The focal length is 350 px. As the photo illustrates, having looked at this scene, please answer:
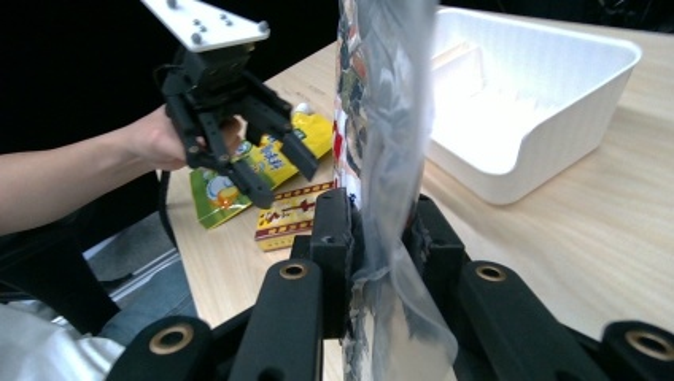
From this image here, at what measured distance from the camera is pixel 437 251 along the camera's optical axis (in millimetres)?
74

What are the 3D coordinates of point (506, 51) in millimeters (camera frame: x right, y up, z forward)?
(181, 148, 366)

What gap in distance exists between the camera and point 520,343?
0.052m

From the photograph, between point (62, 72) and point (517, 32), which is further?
point (62, 72)

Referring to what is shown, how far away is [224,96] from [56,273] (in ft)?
1.434

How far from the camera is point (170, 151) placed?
1.132 feet

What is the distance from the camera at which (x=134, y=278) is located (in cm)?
131.7

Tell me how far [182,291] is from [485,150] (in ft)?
1.383

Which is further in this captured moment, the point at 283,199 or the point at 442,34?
the point at 442,34

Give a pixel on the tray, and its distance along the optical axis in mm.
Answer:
(558, 119), 246 mm

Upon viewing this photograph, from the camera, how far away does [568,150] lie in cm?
28.3

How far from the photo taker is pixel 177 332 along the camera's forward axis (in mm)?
57

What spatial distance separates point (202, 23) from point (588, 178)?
338 mm

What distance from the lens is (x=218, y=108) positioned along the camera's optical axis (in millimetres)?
286

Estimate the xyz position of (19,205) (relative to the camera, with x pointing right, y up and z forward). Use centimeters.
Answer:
(-37.2, -1.8, 40.3)

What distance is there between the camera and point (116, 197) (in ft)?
4.245

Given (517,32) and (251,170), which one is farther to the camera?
(517,32)

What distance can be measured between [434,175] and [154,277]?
16.55 inches
